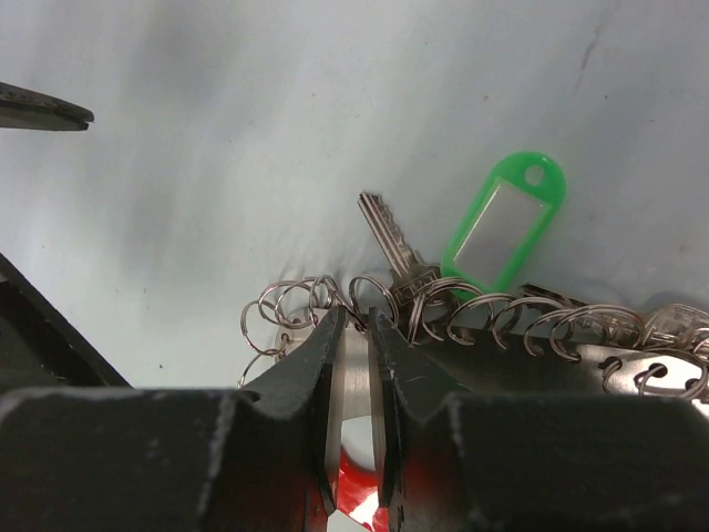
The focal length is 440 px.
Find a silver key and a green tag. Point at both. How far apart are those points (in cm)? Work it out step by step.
Silver key: pixel (412, 274), depth ≈ 14.8 cm
Green tag: pixel (507, 216), depth ≈ 13.3 cm
Gap in the image plane ≈ 3.3 cm
Depth gap = 14.8 - 13.3 = 1.5 cm
Total distance = sqrt(gap in the image plane^2 + depth gap^2) = sqrt(3.3^2 + 1.5^2) = 3.6 cm
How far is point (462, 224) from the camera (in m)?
0.140
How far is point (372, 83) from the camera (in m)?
0.148
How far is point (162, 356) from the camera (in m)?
0.219
